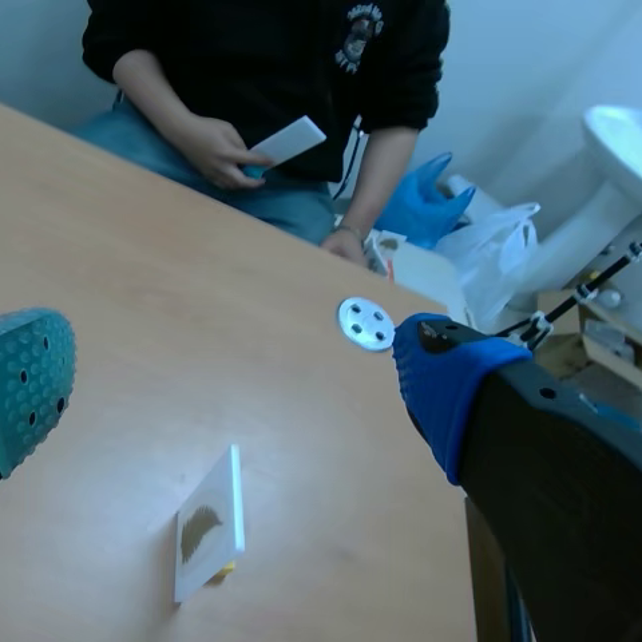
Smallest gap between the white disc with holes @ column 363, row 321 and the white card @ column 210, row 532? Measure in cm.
27
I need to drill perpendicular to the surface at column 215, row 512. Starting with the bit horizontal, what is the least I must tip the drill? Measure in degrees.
5
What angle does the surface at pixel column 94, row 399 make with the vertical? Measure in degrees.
90
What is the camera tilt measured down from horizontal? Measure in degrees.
43
